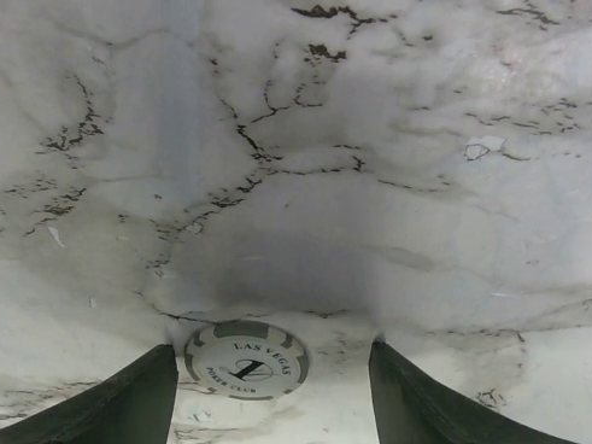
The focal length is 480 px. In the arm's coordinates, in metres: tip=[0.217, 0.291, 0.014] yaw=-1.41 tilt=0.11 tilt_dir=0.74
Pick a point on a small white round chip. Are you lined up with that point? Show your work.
Small white round chip: at (245, 361)
Spot straight below the gripper: (273, 354)
Gap right in the image ≈ -0.009 m
Gap up in the image ≈ -0.004 m
Image right, in the arm's axes = (cos(yaw), sin(yaw)) = (cos(-1.41), sin(-1.41)) = (0.160, -0.987)
Image up, in the arm's axes = (-sin(yaw), cos(yaw)) = (0.987, 0.160)
Move = gap right × image right + gap up × image up = -0.009 × (0.160, -0.987) + (-0.004) × (0.987, 0.160) = (-0.005, 0.008) m
Goal = tip + move = (0.217, 0.291) + (-0.005, 0.008) = (0.212, 0.299) m
Distance to move = √((-0.005)² + 0.008²) = 0.009 m
Lined up (within 0.02 m)? 0.009 < 0.02, so yes
